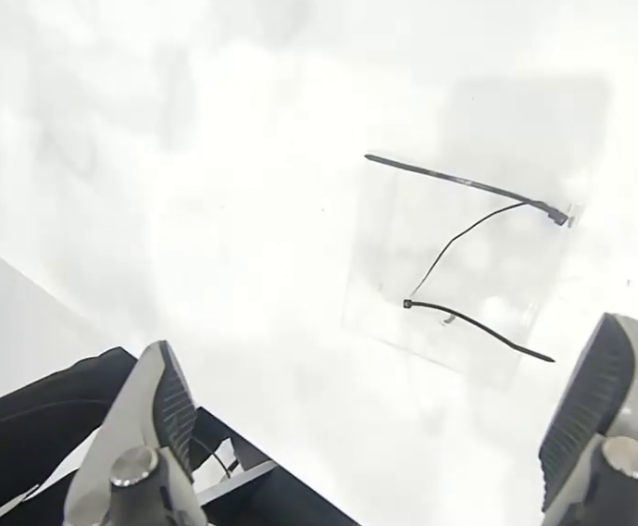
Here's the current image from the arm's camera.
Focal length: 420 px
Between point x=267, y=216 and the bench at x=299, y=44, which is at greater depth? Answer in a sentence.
Comparing how far point x=267, y=216 and the bench at x=299, y=44 are from the camera, the farther is point x=267, y=216.
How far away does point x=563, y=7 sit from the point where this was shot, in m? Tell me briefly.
Point x=563, y=7 has a depth from the camera of 0.166 m.
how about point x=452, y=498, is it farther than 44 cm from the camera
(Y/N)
N
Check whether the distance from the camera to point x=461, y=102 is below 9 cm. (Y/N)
N
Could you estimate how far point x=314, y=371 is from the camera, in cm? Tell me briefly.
The depth of point x=314, y=371 is 29.3 cm.
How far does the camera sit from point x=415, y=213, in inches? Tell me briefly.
Point x=415, y=213 has a depth from the camera of 8.8 in.
